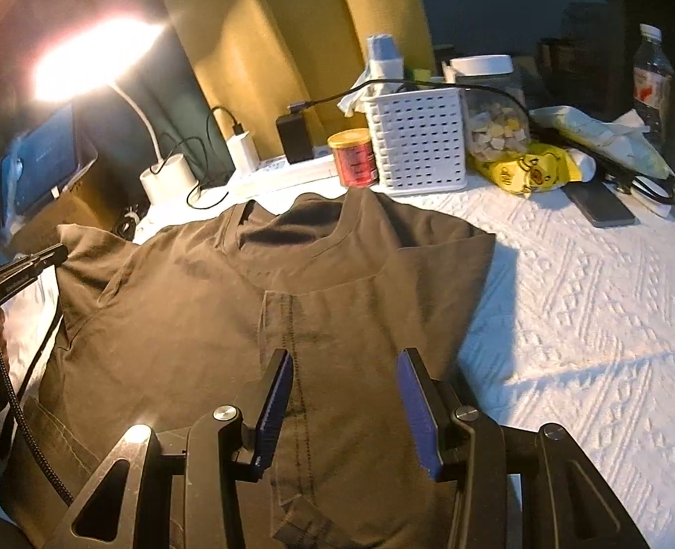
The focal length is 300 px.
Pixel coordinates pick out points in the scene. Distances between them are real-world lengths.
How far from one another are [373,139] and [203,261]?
8.41 inches

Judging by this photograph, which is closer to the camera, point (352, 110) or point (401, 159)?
point (401, 159)

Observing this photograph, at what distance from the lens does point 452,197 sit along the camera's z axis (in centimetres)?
29.6

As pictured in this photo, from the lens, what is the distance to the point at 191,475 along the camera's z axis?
51mm

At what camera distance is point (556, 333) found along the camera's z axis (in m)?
0.157

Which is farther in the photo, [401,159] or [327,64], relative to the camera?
[327,64]

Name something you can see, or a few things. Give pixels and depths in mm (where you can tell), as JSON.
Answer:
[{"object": "red tin can", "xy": [355, 157], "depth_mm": 329}, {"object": "yellow snack bag", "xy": [526, 172], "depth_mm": 240}, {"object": "clear water bottle", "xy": [651, 73]}]

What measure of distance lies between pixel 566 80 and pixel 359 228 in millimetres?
578

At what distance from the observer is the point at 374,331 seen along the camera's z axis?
195 millimetres

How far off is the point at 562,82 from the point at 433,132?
0.469 m

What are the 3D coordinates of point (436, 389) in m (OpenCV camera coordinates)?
(0.031, 0.036, 0.087)

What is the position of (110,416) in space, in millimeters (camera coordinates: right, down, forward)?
(-197, 121, 184)

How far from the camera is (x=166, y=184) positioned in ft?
1.453

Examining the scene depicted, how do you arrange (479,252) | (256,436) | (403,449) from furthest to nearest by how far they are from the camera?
(479,252) > (403,449) > (256,436)

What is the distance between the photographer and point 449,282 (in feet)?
0.622

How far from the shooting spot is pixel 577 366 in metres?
0.135

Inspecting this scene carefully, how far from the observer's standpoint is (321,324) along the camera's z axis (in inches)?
8.29

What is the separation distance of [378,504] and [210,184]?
51.8cm
